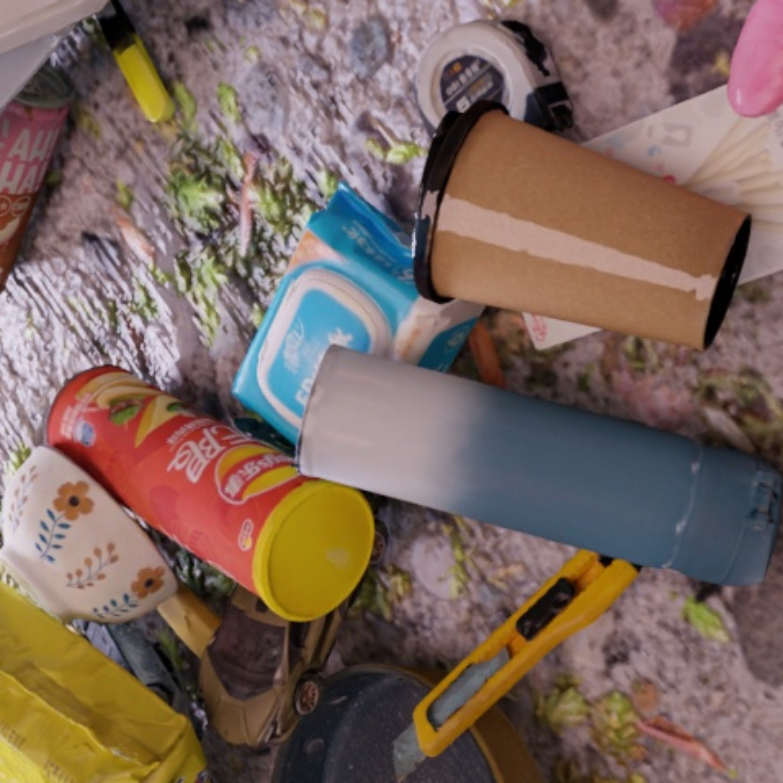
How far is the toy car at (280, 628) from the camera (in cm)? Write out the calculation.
Edge pixels: (350, 488), (224, 740)
True span parallel to the image plane: about 15.0 cm
Span in pixels = sqrt((350 - 224)^2 + (740 - 488)^2) = 282 px
Focal length: about 1500 px
Depth = focal length * true span / span in pixels = 1500 * 15.0 / 282 = 79.8 cm
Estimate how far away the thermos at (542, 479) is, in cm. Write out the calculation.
Edge pixels: (304, 408), (777, 535)
True span parallel to the image plane: about 22.5 cm
Span in pixels = sqrt((777 - 304)^2 + (535 - 408)^2) = 490 px
Depth = focal length * true span / span in pixels = 1500 * 22.5 / 490 = 68.9 cm
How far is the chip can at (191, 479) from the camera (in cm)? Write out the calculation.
Edge pixels: (50, 414), (363, 576)
True span parallel to the image plane: about 18.8 cm
Span in pixels = sqrt((363 - 50)^2 + (576 - 414)^2) = 352 px
Depth = focal length * true span / span in pixels = 1500 * 18.8 / 352 = 80.1 cm
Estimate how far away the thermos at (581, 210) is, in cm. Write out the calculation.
Edge pixels: (422, 195), (747, 252)
True span parallel to the image plane: about 14.3 cm
Span in pixels = sqrt((747 - 422)^2 + (252 - 195)^2) = 330 px
Depth = focal length * true span / span in pixels = 1500 * 14.3 / 330 = 65.0 cm
